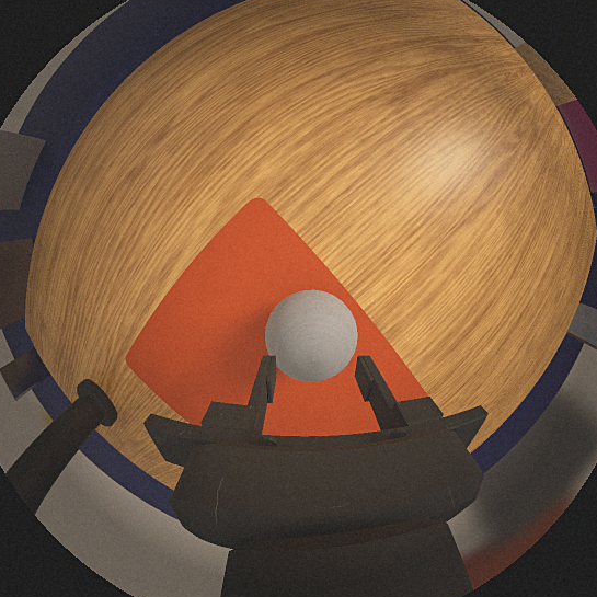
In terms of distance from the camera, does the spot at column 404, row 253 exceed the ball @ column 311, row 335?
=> yes
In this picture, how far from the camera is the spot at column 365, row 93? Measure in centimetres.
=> 13.2 centimetres
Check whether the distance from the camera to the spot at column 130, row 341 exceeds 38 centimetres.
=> no
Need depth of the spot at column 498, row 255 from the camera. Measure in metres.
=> 0.172 metres
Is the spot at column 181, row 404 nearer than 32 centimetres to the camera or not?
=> yes
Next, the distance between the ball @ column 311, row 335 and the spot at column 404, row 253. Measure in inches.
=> 4.7 inches
